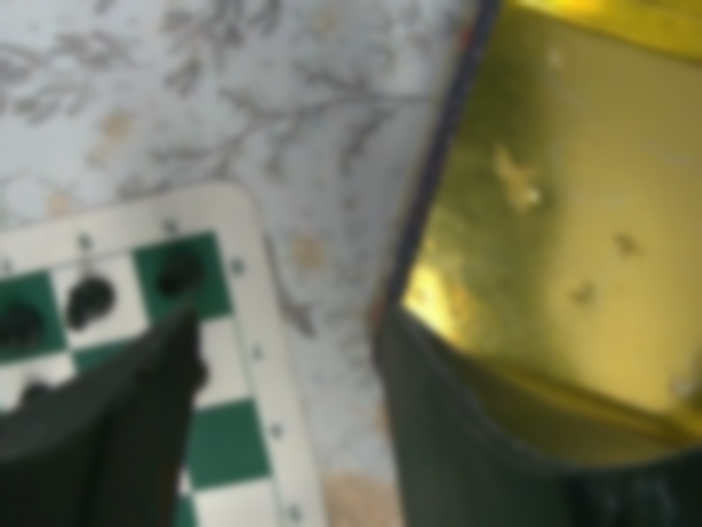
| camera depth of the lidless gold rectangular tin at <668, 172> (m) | 0.27 |
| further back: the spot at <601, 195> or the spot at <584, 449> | spot at <601, 195> |
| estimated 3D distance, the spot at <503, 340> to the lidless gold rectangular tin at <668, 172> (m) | 0.10 |
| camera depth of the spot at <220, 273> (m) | 0.27 |
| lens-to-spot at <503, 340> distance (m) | 0.28 |
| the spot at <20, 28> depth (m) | 0.25 |
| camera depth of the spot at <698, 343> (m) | 0.28 |
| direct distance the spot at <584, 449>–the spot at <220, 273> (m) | 0.22 |
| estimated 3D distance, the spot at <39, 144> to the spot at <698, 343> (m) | 0.29 |
